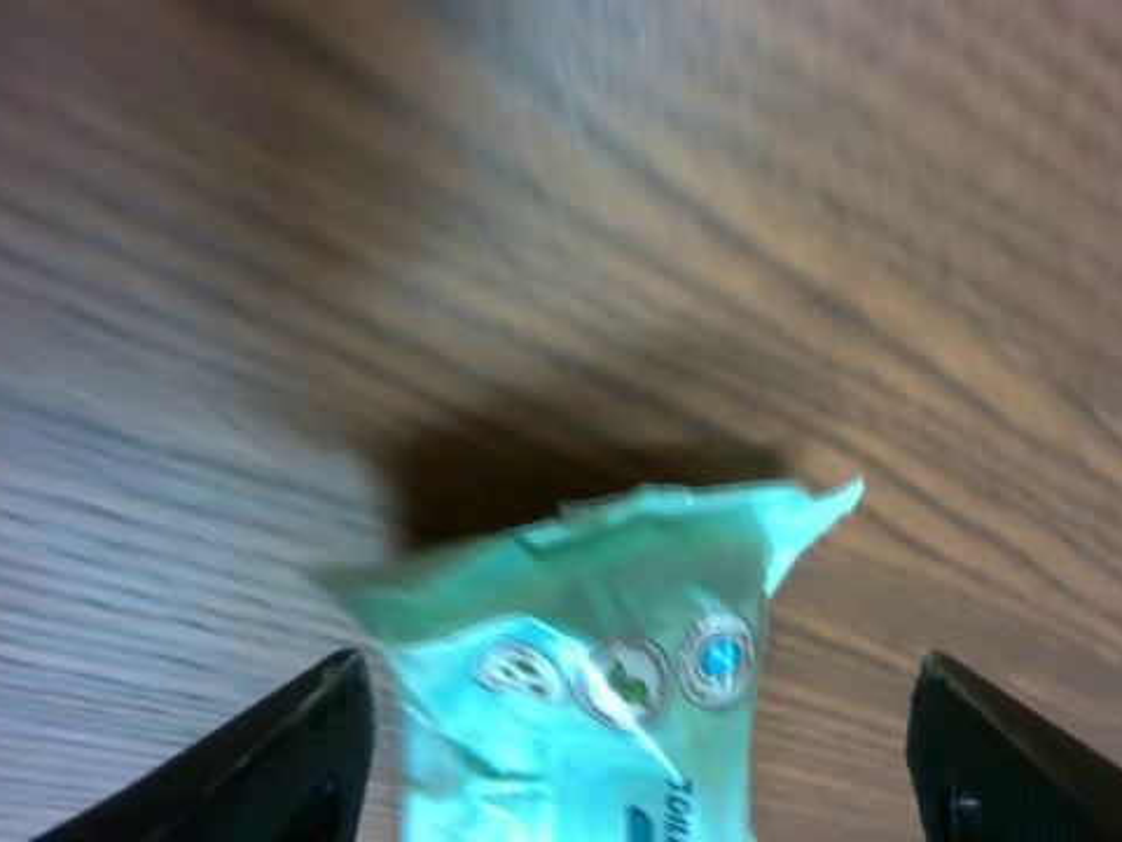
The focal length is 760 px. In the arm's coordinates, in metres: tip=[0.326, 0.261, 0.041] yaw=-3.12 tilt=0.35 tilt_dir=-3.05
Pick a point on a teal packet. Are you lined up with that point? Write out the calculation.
Teal packet: pixel (569, 632)
Going straight down, the gripper lands at: (614, 649)
Error right in the image ≈ -0.006 m
Error up in the image ≈ 0.002 m
Image right, in the arm's axes = (cos(yaw), sin(yaw)) = (cos(-3.12), sin(-3.12)) = (-1.000, -0.022)
Image up, in the arm's axes = (-sin(yaw), cos(yaw)) = (0.022, -1.000)
Move = error right · image right + error up · image up = -0.006 · (-1.000, -0.022) + 0.002 · (0.022, -1.000) = (0.006, -0.002) m
Target = tip + move = (0.326, 0.261) + (0.006, -0.002) = (0.332, 0.259) m
Length of the move = √(0.006² + (-0.002)²) = 0.006 m
Lined up (within 0.02 m)? 0.006 < 0.02, so yes
